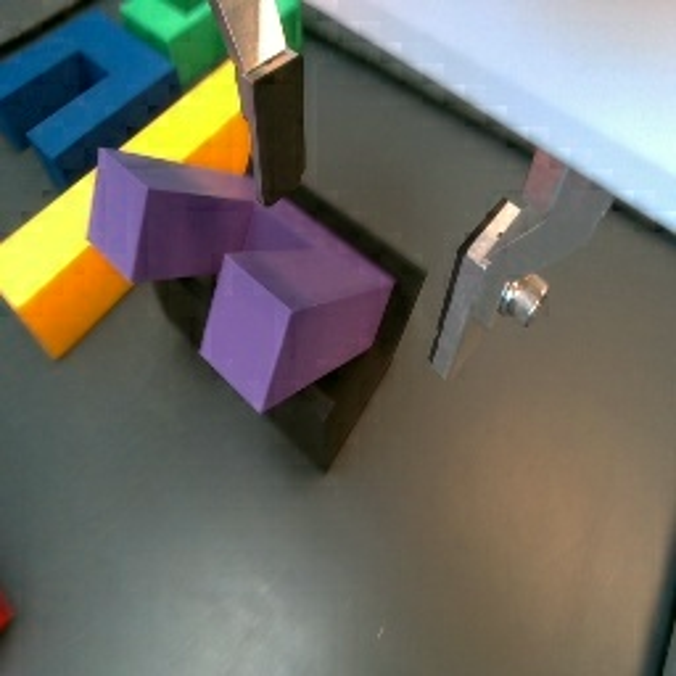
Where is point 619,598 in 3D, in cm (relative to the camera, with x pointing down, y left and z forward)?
(8.6, -12.9, 18.2)

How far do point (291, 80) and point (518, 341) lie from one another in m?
0.17

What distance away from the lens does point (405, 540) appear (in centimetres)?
19.2

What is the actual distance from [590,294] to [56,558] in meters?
0.31

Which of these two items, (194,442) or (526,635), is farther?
(194,442)

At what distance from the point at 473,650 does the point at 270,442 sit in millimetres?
116

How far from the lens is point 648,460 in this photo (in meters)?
0.21

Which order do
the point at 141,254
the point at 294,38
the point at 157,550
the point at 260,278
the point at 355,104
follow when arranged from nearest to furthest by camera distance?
1. the point at 260,278
2. the point at 141,254
3. the point at 157,550
4. the point at 355,104
5. the point at 294,38

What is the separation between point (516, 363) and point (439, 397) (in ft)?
0.16

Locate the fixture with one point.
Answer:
[339, 418]

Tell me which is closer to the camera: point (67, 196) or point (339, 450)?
point (339, 450)

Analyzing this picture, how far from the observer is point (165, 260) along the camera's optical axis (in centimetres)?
17.3

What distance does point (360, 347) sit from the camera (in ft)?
0.69

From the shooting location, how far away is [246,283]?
0.14 meters

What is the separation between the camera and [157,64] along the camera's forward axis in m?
0.30

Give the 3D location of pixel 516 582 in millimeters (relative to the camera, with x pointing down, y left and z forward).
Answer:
(82, -84, 185)

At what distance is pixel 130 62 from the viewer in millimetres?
299

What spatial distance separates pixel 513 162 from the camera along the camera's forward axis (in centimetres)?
30.3
